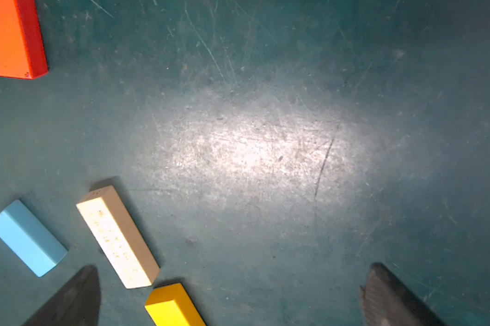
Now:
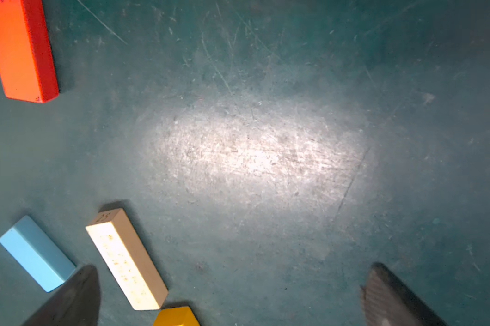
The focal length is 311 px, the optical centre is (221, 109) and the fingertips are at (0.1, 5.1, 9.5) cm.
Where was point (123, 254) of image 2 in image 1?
[115, 230]
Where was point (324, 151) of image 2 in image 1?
[305, 113]
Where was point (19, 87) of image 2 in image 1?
[8, 65]
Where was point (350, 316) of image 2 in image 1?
[337, 281]
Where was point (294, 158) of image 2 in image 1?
[277, 122]
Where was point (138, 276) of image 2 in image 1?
[129, 253]
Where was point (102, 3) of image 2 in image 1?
out of view
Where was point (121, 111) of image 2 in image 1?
[109, 85]
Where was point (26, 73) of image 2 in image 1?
[15, 51]
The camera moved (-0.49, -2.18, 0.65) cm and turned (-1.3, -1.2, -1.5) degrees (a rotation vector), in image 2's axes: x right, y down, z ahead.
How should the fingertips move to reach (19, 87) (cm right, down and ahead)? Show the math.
Match in image 1: (8, 65)
Lens distortion: small
Corrected for the turn = (8, 65) rotated by (1.3, 1.2, 1.5) degrees = (18, 53)
Parallax in y = 53 − 87 = -34 px
Pixels from centre = 53 − 109 = -56 px
Depth = (focal length × move down − pixels from centre × move ahead) ÷ parallax = (311 × (-2.18) − (-56) × 0.65) ÷ (-34) = (-677.98 − (-36.4)) ÷ (-34) = -641.58 ÷ (-34) = 18.9 cm
Right of the camera = (x − centre x) × depth ÷ focal length = (19 − 221) × 18.9 ÷ 311 = -12.3 cm
Down from the camera = (y − centre y) × depth ÷ focal length = (87 − 109) × 18.9 ÷ 311 = -1.3 cm
Offset = (right, down, depth) − fingertips = (-12.3, -1.3, 18.9) − (0.1, 5.1, 9.5) = (-12.4, -6.4, 9.4) cm
Between the fingers? no
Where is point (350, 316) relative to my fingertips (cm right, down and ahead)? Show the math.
Match in image 1: (337, 281)
Lens distortion: small
Corrected for the turn = (337, 281) rotated by (1.3, 1.2, 1.5) degrees = (339, 276)
Parallax in y = 276 − 316 = -40 px
Pixels from centre = 276 − 109 = 167 px
Depth = (focal length × move down − pixels from centre × move ahead) ÷ parallax = (311 × (-2.18) − 167 × 0.65) ÷ (-40) = (-677.98 − 108.55) ÷ (-40) = -786.53 ÷ (-40) = 19.7 cm
Right of the camera ≈ 8.2 cm
Down from the camera ≈ 12.3 cm
Offset = (right, down, depth) − fingertips = (8.2, 12.3, 19.7) − (0.1, 5.1, 9.5) = (8.1, 7.2, 10.2) cm
Between the fingers? no
